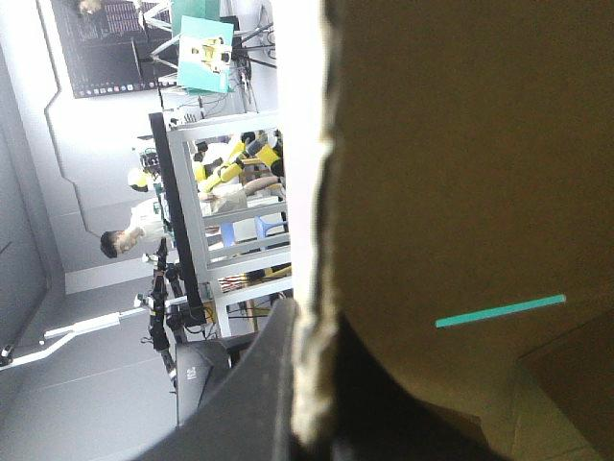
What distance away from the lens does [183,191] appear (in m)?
1.584

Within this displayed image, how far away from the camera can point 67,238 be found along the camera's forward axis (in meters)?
3.912

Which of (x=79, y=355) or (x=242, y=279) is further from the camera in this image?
(x=79, y=355)

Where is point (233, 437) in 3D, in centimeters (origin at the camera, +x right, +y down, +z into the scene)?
(-0.9, 3.0, 6.3)

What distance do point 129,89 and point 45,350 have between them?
279.8 centimetres

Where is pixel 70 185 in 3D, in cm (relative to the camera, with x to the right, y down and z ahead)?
(-190.8, -17.3, 392.3)

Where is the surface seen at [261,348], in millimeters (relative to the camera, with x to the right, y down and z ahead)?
(-8, 27, 90)

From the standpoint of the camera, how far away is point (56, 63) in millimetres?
3929

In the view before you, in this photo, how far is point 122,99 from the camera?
405.9 centimetres

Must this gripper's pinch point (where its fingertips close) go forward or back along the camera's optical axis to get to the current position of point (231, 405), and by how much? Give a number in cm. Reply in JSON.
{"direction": "back", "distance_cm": 4.8}

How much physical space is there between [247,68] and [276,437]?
430.6cm

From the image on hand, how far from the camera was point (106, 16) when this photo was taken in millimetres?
4060

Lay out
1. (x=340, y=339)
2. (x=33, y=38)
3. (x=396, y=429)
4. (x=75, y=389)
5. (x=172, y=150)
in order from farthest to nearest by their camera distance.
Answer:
1. (x=33, y=38)
2. (x=75, y=389)
3. (x=172, y=150)
4. (x=340, y=339)
5. (x=396, y=429)

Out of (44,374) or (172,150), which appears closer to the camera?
(172,150)

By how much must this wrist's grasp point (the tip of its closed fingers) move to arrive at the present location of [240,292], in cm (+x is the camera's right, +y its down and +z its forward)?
(-23.4, 28.5, 163.1)

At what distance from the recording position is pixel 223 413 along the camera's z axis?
0.070m

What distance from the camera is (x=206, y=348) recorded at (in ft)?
4.203

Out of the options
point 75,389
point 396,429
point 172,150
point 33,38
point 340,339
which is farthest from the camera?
point 33,38

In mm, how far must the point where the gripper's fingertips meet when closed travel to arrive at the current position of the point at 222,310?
1577

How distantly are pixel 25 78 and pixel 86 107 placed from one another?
49.0 cm

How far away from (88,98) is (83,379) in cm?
224.5

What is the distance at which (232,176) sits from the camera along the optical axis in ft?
10.284

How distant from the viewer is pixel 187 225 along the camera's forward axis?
5.190ft

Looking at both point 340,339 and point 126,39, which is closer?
point 340,339

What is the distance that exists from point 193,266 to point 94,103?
9.848ft

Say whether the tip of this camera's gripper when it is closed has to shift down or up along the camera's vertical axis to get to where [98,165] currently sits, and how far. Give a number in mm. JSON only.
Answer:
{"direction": "up", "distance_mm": 375}

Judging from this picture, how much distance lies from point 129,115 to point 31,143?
2.558 feet
